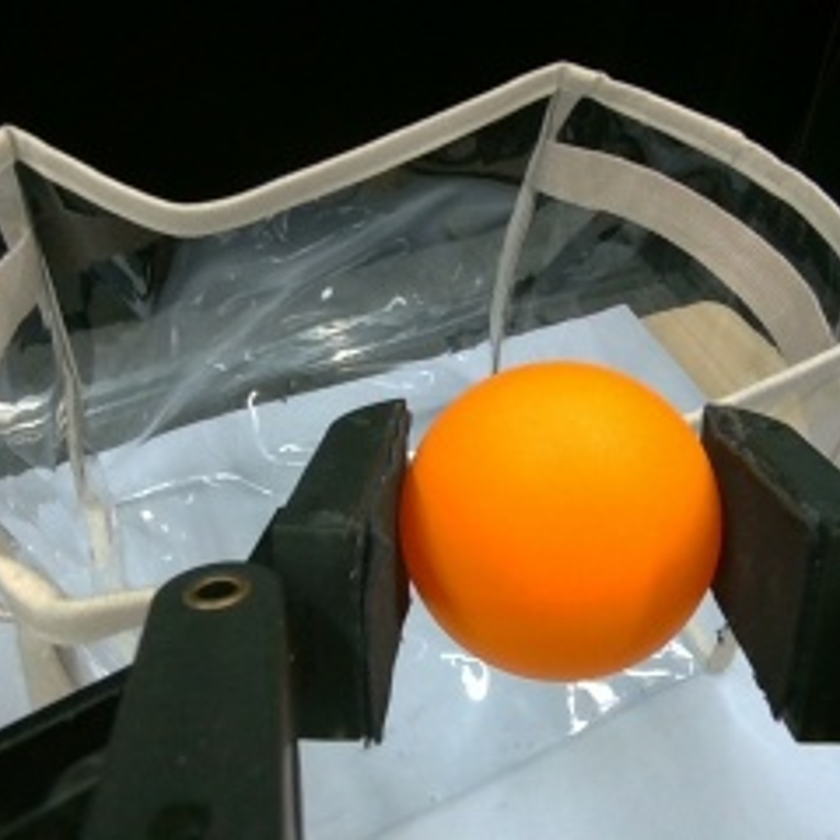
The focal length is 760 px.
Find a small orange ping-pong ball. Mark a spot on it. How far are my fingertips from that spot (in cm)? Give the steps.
Where the fingertips would meet: at (552, 463), depth ≈ 11.2 cm
Small orange ping-pong ball: at (558, 491), depth ≈ 8.4 cm
Forward = object depth − fingertip depth = 8.4 − 11.2 = -2.8 cm
Right of the fingertips ≈ -0.2 cm
Down from the fingertips ≈ 0.1 cm
Distance = √(forward² + right² + down²) = √((-2.8)² + (-0.2)² + 0.1²) = 2.8 cm
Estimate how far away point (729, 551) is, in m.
0.089
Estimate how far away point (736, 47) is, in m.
1.230
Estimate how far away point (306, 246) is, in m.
0.292
